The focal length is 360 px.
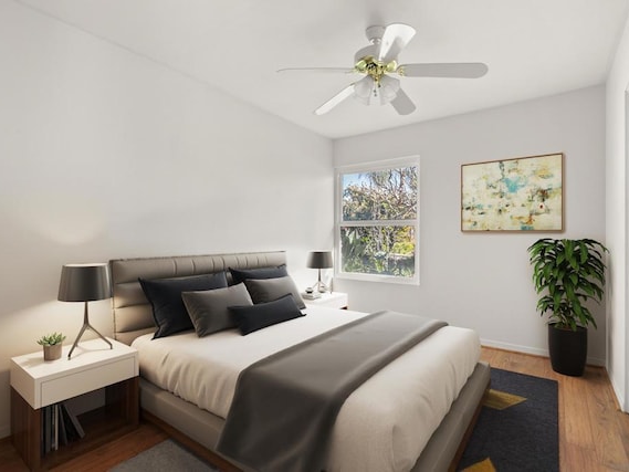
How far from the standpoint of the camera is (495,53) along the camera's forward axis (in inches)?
110

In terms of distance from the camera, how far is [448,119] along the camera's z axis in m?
4.24

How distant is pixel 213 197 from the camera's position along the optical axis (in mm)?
3522

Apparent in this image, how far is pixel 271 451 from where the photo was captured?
5.39ft

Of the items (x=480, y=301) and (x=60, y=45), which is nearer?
(x=60, y=45)

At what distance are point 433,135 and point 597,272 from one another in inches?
87.5

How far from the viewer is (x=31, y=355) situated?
2.21 metres

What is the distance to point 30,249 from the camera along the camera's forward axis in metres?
2.31

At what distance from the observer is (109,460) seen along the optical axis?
79.9 inches

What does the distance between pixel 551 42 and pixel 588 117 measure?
4.07ft

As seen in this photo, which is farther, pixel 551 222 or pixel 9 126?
pixel 551 222

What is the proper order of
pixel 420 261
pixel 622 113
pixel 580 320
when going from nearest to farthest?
1. pixel 622 113
2. pixel 580 320
3. pixel 420 261

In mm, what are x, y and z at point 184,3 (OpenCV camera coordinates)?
(-822, -1464, 2247)

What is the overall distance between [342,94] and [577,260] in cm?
257

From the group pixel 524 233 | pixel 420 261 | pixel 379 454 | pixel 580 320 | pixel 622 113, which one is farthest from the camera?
pixel 420 261

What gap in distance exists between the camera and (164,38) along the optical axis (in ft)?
8.67

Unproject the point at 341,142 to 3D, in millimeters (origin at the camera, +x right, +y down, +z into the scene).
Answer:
(388, -1373, 5208)

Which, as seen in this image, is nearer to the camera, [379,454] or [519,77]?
[379,454]

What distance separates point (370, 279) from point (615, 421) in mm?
2889

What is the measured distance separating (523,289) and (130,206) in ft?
12.8

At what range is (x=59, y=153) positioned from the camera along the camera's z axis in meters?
2.44

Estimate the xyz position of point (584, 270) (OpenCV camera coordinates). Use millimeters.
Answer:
(2426, 308, 3208)

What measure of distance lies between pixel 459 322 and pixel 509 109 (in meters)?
2.43
